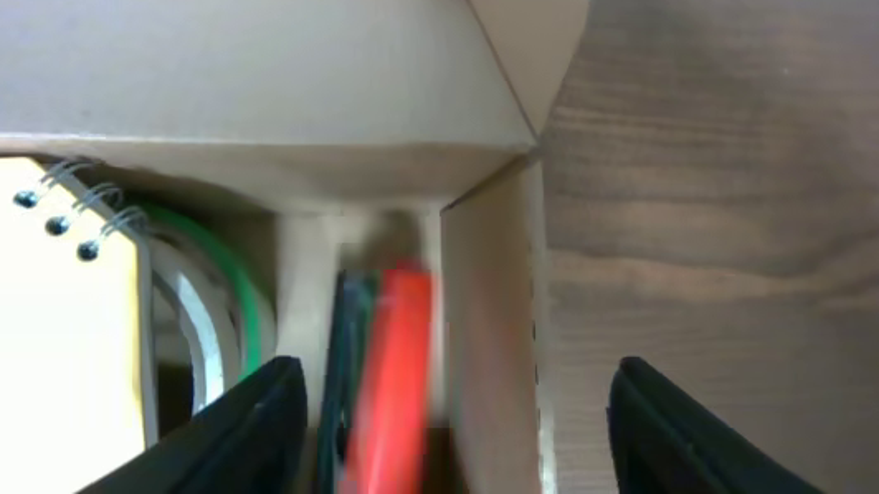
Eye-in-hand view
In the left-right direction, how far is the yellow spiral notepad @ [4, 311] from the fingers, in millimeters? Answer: 90mm left
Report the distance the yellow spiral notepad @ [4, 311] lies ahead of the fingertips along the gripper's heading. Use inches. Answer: 0.6in
